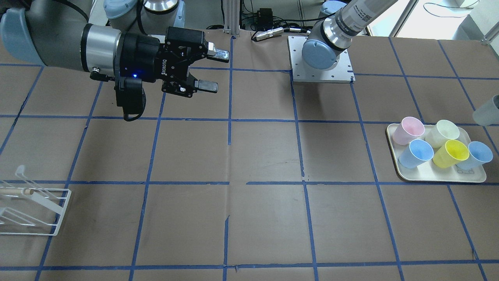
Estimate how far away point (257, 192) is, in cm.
83.8
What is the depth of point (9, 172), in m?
0.829
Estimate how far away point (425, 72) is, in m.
1.142
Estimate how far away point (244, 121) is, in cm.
96.0
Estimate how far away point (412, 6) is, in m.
1.748
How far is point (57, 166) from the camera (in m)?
0.856
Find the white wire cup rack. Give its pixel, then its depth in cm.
(26, 209), 78.0 cm
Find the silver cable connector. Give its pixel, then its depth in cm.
(279, 31), 120.0 cm
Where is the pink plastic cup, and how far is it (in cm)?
(409, 128), 93.7 cm
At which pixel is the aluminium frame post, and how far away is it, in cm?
(231, 8), 109.2 cm
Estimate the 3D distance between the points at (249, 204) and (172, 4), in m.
0.684
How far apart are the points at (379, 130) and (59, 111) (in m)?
1.138
